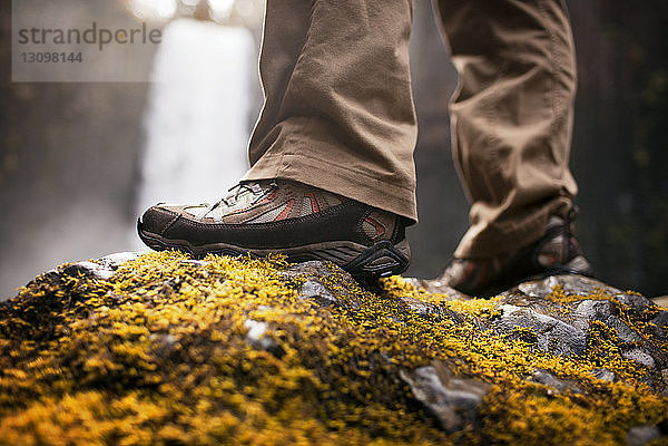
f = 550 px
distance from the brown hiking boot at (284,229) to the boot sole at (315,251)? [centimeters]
4.2 centimeters
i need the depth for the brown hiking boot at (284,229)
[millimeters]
584 millimeters
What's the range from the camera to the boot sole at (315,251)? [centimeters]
59.5 centimeters
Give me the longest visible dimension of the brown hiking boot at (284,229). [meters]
0.284 meters
